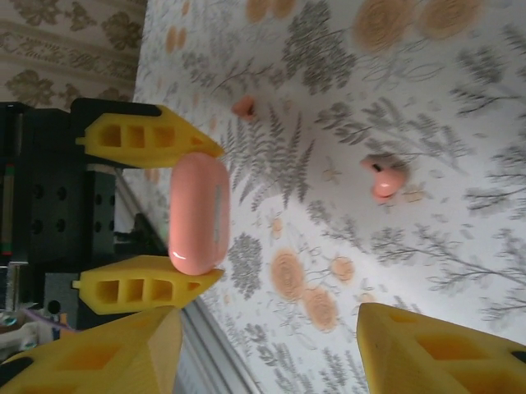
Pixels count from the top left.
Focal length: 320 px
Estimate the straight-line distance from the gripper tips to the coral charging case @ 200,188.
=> That's about 2.8 inches.
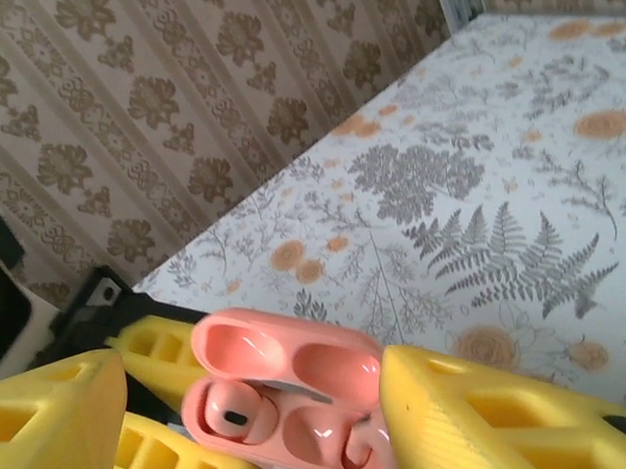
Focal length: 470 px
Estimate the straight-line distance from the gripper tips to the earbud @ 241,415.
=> That's about 1.7 inches.
